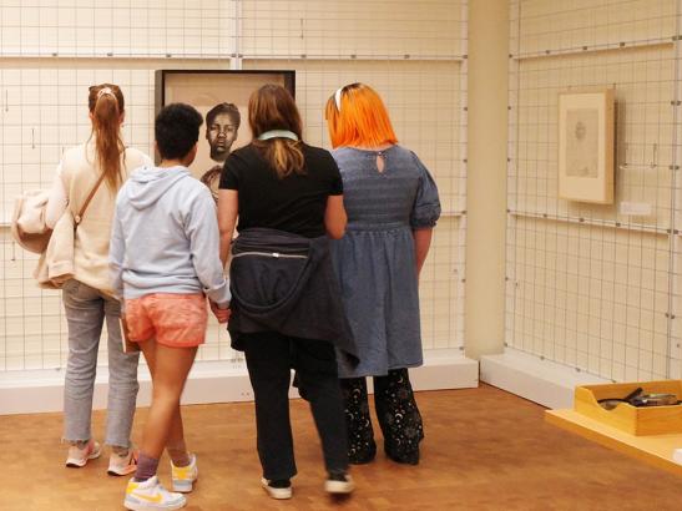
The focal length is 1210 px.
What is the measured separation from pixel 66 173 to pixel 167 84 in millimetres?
1578

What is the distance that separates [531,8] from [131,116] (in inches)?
92.5

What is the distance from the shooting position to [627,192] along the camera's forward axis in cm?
605

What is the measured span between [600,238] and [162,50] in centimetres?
253

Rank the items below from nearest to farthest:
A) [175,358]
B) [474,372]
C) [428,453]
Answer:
[175,358] < [428,453] < [474,372]

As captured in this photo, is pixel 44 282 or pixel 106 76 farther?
pixel 106 76

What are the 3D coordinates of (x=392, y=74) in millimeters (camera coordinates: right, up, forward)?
(291, 1035, 6906)

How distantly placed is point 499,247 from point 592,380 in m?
1.22

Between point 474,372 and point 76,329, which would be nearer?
point 76,329

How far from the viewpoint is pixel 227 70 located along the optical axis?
257 inches

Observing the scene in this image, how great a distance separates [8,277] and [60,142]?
2.53 ft

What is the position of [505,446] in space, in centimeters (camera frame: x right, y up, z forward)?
(77, -89, 568)

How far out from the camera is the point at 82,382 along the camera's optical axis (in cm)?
517

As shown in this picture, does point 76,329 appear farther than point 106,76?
No

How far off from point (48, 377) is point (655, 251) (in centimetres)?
319

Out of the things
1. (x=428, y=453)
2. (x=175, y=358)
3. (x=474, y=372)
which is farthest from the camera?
(x=474, y=372)

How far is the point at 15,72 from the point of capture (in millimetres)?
6284

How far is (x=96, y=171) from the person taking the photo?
497 centimetres

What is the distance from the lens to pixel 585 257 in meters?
6.43

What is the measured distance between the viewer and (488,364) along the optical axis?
7094 millimetres

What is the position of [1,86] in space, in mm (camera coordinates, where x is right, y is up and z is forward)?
(-1782, 888, 6273)

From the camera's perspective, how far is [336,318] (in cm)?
471

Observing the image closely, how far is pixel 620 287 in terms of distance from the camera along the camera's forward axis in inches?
242
